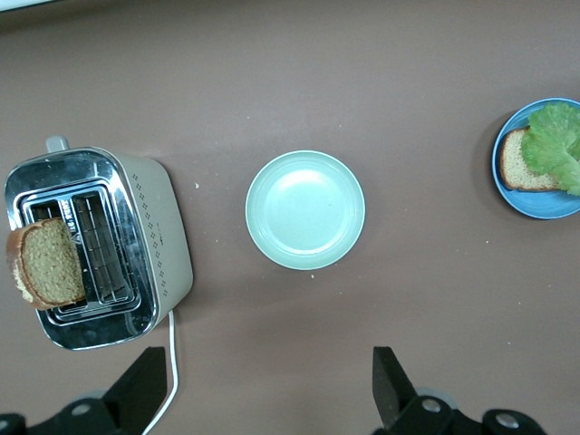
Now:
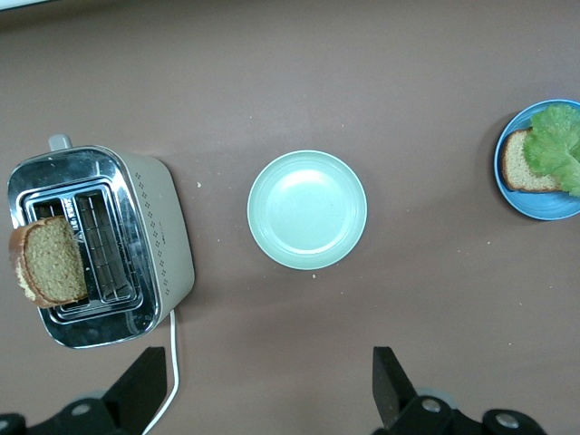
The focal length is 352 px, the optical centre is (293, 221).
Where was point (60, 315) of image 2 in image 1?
[58, 317]
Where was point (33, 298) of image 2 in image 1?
[30, 300]
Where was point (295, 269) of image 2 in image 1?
[294, 269]
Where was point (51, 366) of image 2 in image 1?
[50, 368]
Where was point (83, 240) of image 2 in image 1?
[81, 242]
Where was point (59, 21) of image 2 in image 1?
[56, 22]
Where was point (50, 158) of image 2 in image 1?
[47, 159]
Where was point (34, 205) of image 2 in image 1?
[32, 207]
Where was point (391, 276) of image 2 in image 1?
[390, 276]
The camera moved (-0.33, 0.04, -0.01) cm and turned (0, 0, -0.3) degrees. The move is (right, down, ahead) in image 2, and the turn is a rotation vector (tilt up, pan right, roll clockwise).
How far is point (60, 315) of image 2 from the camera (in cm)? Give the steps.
Match in image 1: (58, 317)
Lens distortion: small
With the camera's turn undone = (58, 317) rotated by (0, 0, 0.3) degrees = (58, 316)
Shift in x = 58 − 60 = -2 px, too small to triangulate
Depth ≈ 43.4 cm
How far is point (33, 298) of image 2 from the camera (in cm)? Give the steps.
Match in image 1: (30, 300)
Lens distortion: small
With the camera's turn undone = (30, 300) rotated by (0, 0, 0.3) degrees = (30, 299)
Shift in x = 30 − 33 = -3 px, too small to triangulate
Depth ≈ 39.1 cm
